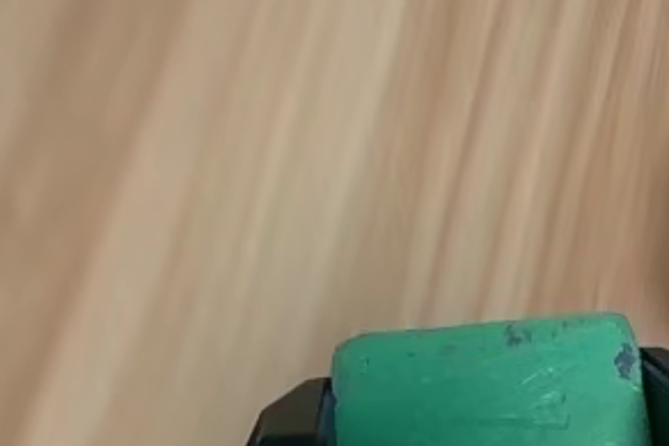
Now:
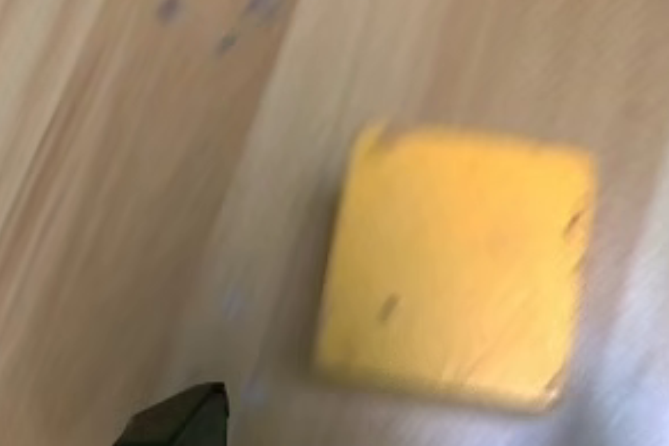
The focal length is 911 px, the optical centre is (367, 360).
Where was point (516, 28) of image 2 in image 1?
out of view
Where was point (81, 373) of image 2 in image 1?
out of view
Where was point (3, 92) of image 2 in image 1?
out of view
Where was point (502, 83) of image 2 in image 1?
out of view
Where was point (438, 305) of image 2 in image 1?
out of view
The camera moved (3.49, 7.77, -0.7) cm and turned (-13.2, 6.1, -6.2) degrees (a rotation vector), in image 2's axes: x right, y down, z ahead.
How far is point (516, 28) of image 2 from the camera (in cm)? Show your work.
Match in image 1: out of view, so can't triangulate
Estimated depth ≈ 18.8 cm
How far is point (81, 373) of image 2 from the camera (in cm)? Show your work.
Match in image 1: out of view, so can't triangulate
Estimated depth ≈ 18.4 cm
